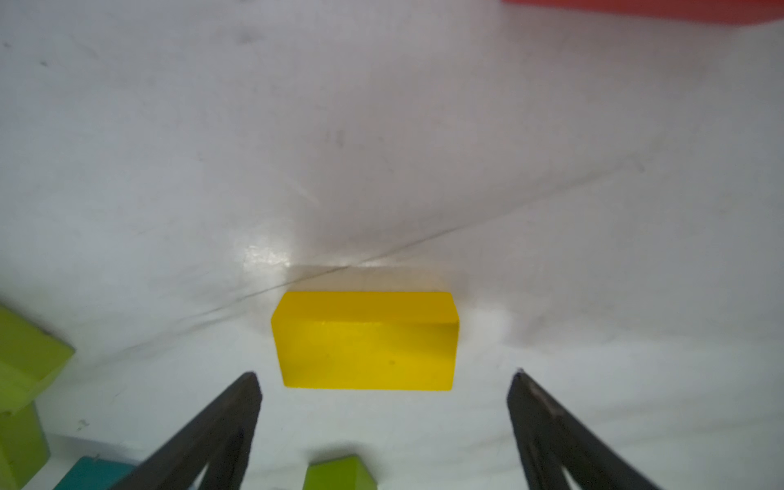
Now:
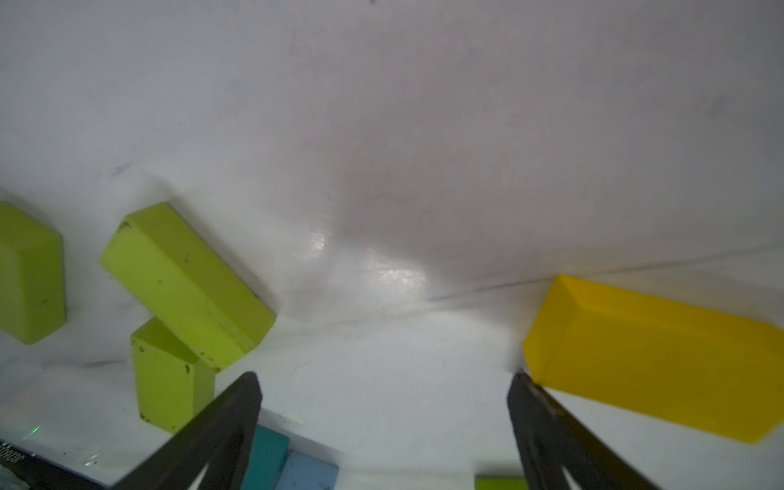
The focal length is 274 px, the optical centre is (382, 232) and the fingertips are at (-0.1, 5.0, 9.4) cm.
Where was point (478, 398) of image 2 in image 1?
[280, 394]
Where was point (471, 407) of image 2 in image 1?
[279, 403]
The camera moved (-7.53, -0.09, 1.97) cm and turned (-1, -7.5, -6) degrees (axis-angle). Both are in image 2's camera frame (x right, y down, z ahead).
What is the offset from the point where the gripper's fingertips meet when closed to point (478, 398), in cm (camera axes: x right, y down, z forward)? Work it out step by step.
Same point in image 1: (280, 394)
Lens distortion: small
Corrected for the turn = (280, 394) rotated by (1, 7.5, 6) degrees = (305, 372)
Shift in x = 305 - 478 = -173 px
Pixels from centre = 305 - 382 = -77 px
Depth = (focal length * move right - pixels from centre * move ahead) / shift = (274 * (-7.53) - (-77) * 1.97) / (-173) = (-2063.22 - (-151.69)) / (-173) = -1911.53 / (-173) = 11.0 cm
Right of the camera ~ 3.9 cm
Down from the camera ~ 6.3 cm
Offset = (right, down, depth) - fingertips = (3.9, 6.3, 11.0) - (-0.1, 5.0, 9.4) = (4.0, 1.3, 1.6) cm
If I closed now, would that point be between the fingertips? maybe
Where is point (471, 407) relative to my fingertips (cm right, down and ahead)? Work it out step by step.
Same point in image 1: (279, 403)
Lens distortion: small
Corrected for the turn = (279, 403) rotated by (1, 7.5, 6) degrees = (303, 380)
Shift in x = 303 - 471 = -168 px
Pixels from centre = 303 - 382 = -79 px
Depth = (focal length * move right - pixels from centre * move ahead) / shift = (274 * (-7.53) - (-79) * 1.97) / (-168) = (-2063.22 - (-155.63)) / (-168) = -1907.59 / (-168) = 11.4 cm
Right of the camera ~ 3.7 cm
Down from the camera ~ 6.9 cm
Offset = (right, down, depth) - fingertips = (3.7, 6.9, 11.4) - (-0.1, 5.0, 9.4) = (3.8, 1.9, 2.0) cm
If I closed now, would that point be between the fingertips? no
